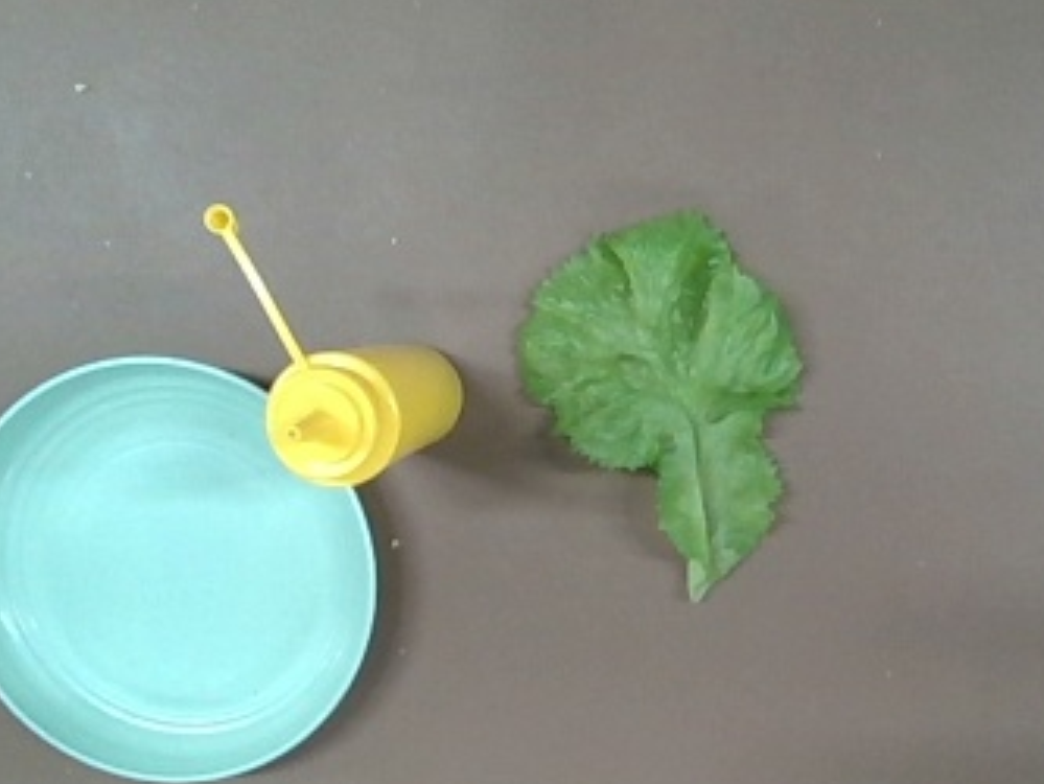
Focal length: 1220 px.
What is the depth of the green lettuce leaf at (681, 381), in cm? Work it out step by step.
Actual size ~ 14.2 cm
Endpoints: (579, 254), (777, 502)
Size in the image = sqrt((777 - 579)**2 + (502 - 254)**2) = 317 px
Distance = focal length * actual size / size in the image = 1220 * 14.2 / 317 = 54.6 cm
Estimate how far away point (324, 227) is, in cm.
54.9
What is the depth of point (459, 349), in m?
0.557
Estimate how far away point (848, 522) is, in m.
0.565
